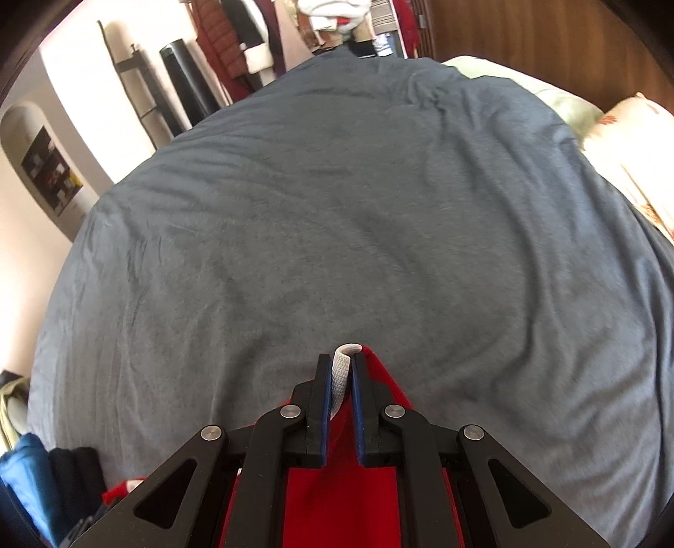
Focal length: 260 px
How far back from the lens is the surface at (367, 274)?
237 mm, roughly.

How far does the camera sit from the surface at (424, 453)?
Close to 54 mm.

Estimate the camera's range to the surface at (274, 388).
Roughly 198 mm.

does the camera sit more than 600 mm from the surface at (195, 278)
No

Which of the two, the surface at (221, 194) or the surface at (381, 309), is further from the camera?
The surface at (221, 194), I'd say.

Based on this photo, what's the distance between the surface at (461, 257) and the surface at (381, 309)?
My estimate is 84 mm.

